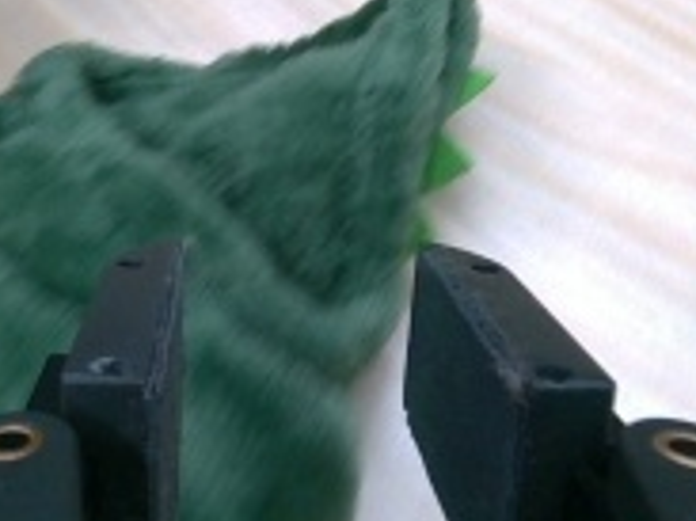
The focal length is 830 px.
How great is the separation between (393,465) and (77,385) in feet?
0.381

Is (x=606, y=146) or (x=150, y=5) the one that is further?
(x=150, y=5)

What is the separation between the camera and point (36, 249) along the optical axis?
161mm

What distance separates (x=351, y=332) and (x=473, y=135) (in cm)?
7.3

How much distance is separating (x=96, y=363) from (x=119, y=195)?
10.0 cm

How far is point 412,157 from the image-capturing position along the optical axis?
0.578ft

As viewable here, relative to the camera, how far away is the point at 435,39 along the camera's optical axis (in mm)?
178

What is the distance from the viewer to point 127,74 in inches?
7.79

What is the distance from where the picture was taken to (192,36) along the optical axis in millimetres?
235

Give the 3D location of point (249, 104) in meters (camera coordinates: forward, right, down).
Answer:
(0.178, -0.022, -0.034)

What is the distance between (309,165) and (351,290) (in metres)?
0.028

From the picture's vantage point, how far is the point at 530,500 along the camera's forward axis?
7.7 centimetres

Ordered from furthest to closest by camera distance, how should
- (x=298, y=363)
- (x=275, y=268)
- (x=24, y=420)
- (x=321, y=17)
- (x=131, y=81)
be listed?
1. (x=321, y=17)
2. (x=131, y=81)
3. (x=275, y=268)
4. (x=298, y=363)
5. (x=24, y=420)

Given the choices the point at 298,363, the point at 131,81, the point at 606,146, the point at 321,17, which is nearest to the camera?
the point at 298,363

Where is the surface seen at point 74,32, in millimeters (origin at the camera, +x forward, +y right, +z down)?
(236, -81, -68)

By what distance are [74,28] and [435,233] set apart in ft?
0.407

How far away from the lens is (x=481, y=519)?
8.3 cm

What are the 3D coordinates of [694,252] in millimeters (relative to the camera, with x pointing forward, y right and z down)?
(202, 77, -2)

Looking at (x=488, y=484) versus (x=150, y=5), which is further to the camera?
(x=150, y=5)

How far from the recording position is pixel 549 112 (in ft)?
0.728

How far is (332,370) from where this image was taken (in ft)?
0.549

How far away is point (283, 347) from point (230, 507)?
0.130 ft

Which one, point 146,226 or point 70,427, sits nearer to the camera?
point 70,427
